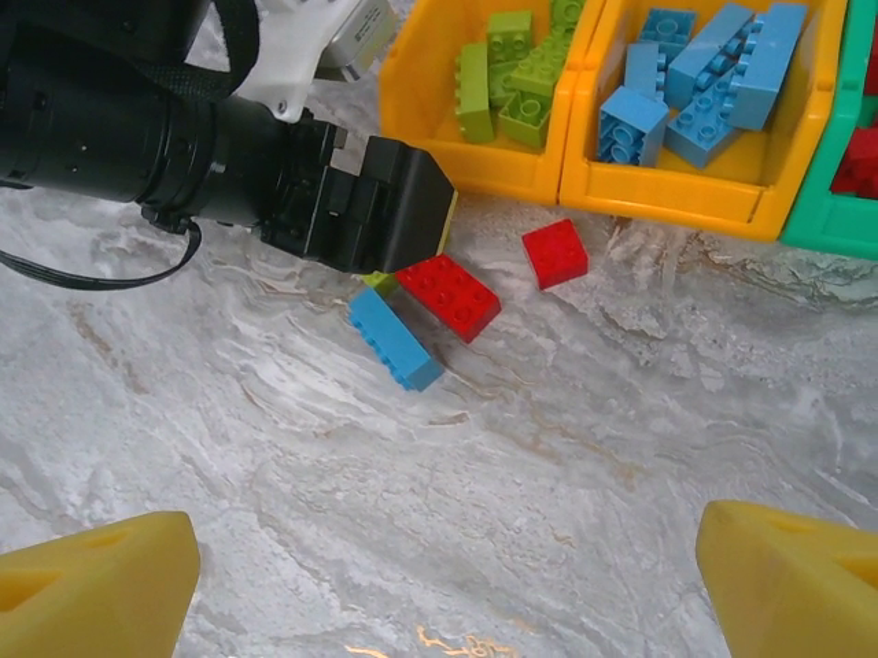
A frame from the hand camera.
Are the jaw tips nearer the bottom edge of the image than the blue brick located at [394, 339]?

yes

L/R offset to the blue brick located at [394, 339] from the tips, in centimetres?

left by 2.7cm

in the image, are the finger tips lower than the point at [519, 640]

no

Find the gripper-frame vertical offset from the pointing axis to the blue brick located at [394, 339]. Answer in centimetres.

down by 6.6cm

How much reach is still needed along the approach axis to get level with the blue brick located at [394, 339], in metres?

0.211m

